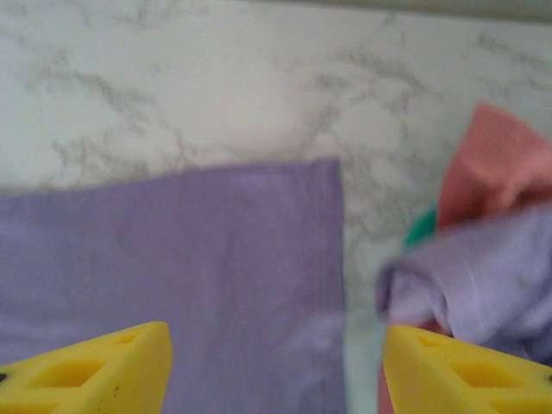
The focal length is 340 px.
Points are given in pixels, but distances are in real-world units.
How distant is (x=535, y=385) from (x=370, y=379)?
22.0 cm

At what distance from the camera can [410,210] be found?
0.896 feet

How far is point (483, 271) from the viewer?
0.14 meters

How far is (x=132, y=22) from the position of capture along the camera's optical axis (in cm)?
26.5

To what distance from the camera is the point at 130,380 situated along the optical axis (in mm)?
70

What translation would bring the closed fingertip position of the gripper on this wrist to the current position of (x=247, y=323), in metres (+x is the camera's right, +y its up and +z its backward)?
(-0.021, -0.048, -0.159)

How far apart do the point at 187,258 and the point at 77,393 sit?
0.20m

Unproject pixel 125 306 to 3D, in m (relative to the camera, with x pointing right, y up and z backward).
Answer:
(-0.109, -0.070, -0.245)

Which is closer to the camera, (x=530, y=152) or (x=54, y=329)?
(x=530, y=152)

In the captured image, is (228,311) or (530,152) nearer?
(530,152)

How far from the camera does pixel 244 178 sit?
262 mm

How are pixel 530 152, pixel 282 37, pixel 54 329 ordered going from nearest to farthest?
1. pixel 530 152
2. pixel 54 329
3. pixel 282 37

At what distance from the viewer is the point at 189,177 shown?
0.26 metres

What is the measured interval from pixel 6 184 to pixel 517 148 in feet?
1.03

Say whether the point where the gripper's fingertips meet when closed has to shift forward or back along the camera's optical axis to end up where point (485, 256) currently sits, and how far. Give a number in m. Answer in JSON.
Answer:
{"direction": "forward", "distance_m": 0.043}

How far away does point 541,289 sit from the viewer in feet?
0.50

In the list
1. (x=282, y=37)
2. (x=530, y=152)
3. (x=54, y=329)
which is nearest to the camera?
(x=530, y=152)

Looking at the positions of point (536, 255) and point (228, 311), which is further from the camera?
point (228, 311)

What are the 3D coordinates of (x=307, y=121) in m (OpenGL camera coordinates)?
(0.025, 0.071, -0.272)

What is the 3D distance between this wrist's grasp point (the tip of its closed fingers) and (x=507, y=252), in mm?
107

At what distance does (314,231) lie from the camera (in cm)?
26.4

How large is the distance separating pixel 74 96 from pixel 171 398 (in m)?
0.23

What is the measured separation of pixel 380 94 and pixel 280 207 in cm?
12.7

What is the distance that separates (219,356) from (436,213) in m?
0.18

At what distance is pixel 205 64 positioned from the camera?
268mm

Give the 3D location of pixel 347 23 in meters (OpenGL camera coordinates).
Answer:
(0.060, 0.157, -0.283)

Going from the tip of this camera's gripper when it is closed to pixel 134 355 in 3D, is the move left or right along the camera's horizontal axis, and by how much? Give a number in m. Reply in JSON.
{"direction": "left", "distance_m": 0.031}
